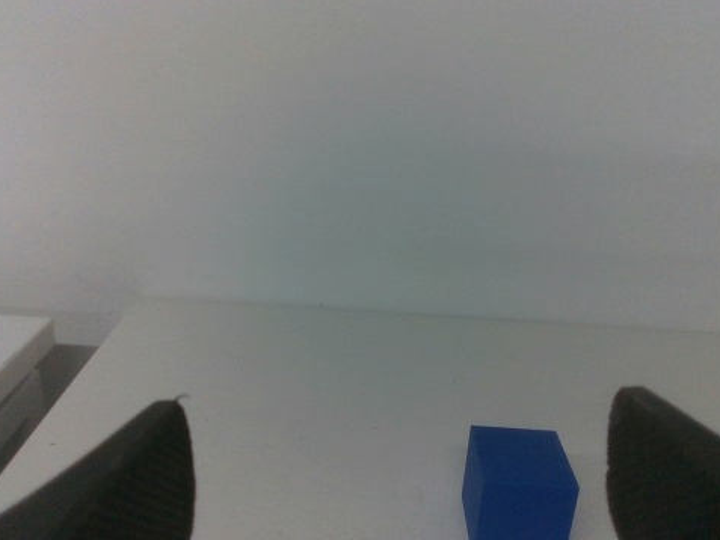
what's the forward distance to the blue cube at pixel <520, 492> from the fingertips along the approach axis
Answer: Approximately 185 mm.
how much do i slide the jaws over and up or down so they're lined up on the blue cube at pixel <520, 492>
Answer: Go 69 mm right and 160 mm down.
